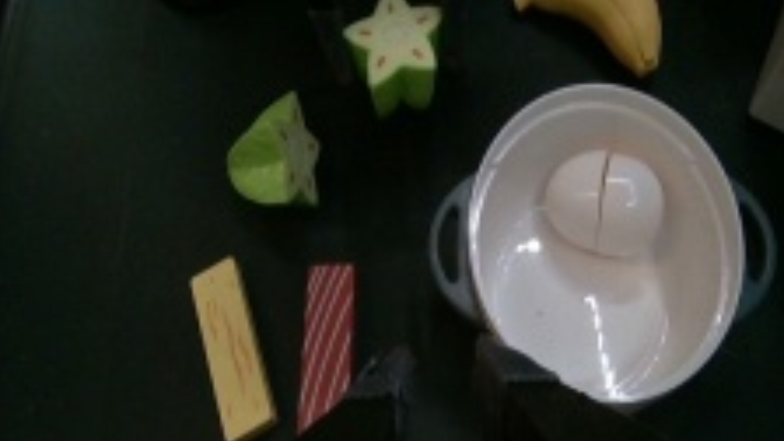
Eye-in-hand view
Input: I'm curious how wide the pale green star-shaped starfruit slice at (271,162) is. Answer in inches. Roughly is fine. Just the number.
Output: 2
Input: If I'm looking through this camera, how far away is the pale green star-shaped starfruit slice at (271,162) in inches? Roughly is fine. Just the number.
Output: 11
